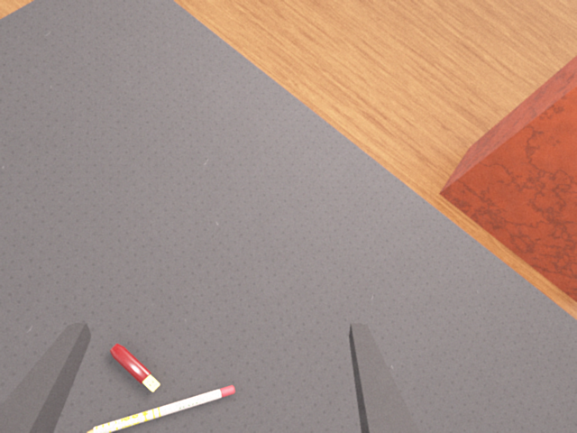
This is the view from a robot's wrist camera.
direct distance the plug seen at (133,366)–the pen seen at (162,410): 44 mm.
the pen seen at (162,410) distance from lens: 385 mm.
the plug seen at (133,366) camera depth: 389 mm.
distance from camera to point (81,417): 374 mm.
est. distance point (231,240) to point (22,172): 211 mm.
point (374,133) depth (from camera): 1718 mm.
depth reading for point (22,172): 439 mm.
